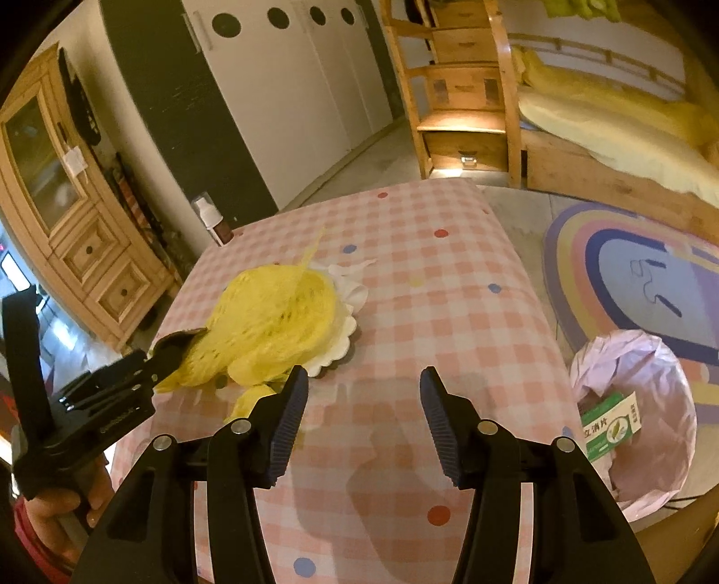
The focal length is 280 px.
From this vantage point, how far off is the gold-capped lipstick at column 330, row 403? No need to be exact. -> I don't see the gold-capped lipstick anywhere in the frame.
